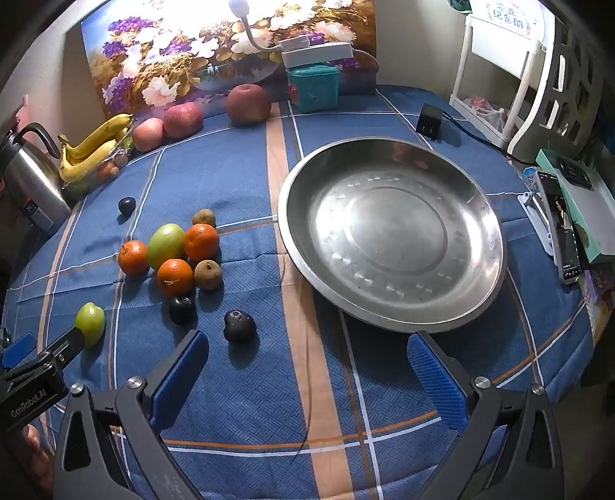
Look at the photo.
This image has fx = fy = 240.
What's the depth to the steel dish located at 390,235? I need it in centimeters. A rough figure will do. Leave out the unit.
22
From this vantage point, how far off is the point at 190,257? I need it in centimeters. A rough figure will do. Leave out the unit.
21
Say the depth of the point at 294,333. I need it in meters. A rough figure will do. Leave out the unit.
0.18
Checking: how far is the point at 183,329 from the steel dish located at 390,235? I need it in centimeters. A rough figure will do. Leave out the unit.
22
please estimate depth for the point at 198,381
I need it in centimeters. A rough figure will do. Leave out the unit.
17
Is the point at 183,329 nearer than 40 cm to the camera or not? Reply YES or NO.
YES
